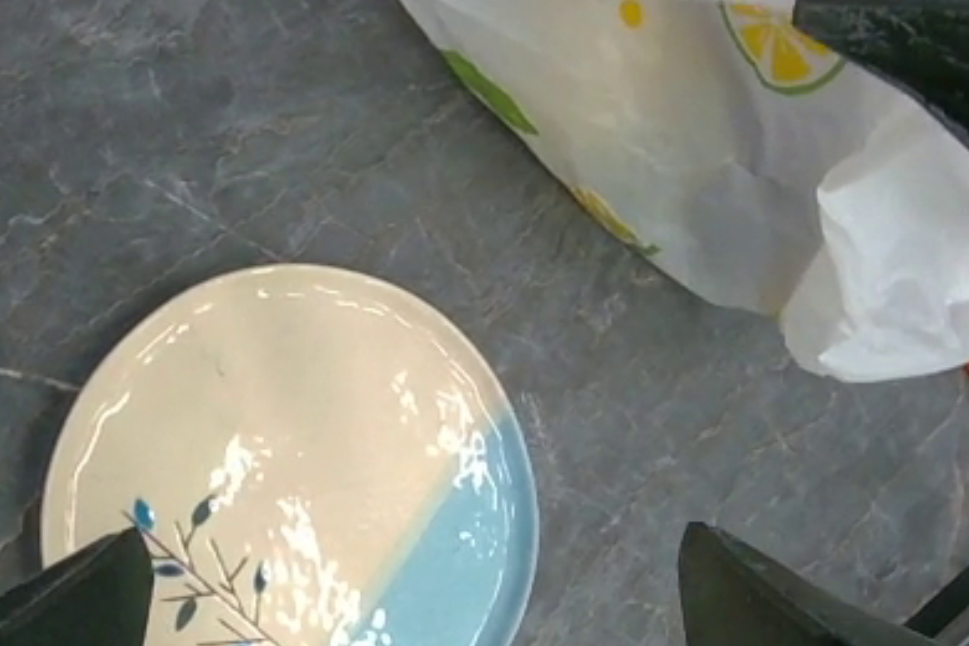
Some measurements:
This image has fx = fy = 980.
Estimate how far the bag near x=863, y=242 sits to the left or right of the gripper tips. Right 15.4 cm.
State whether the plate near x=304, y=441 appears left or right of the gripper. Left.
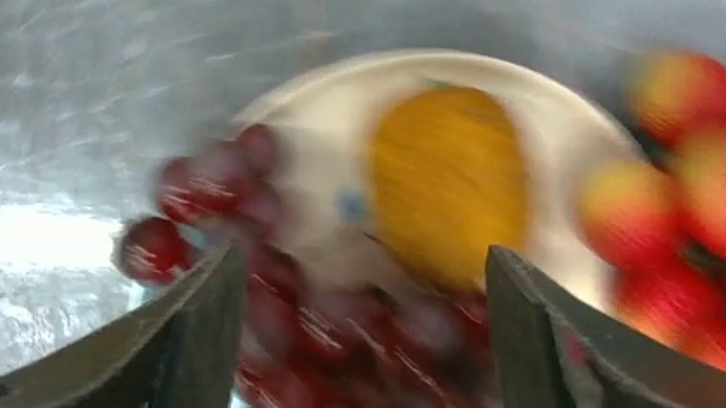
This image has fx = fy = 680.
Estimate how far the plate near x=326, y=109 sits to the left or right of the gripper tips. Left 1.4 cm.
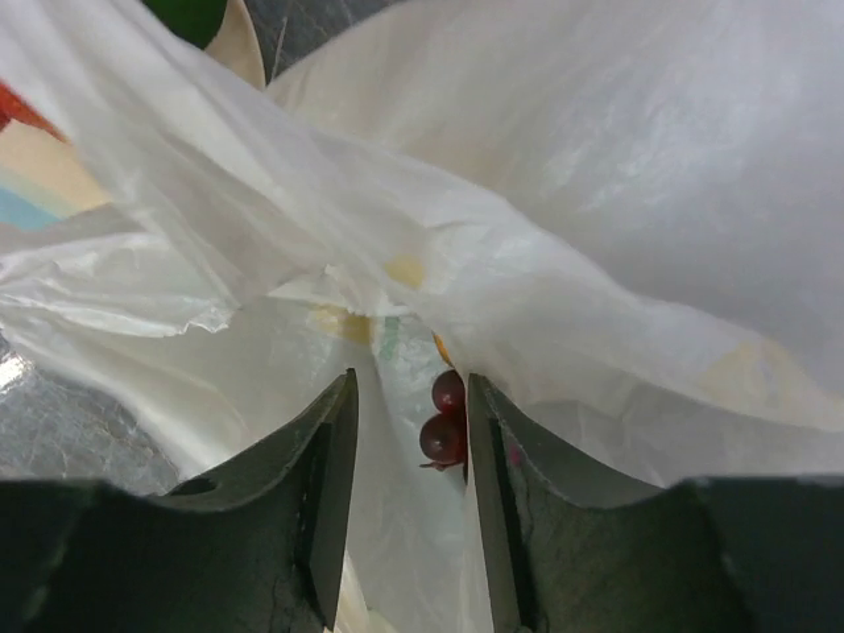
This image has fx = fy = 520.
Estimate how far the bag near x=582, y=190 sits to the left or right of the gripper tips. Right 7.7 cm.
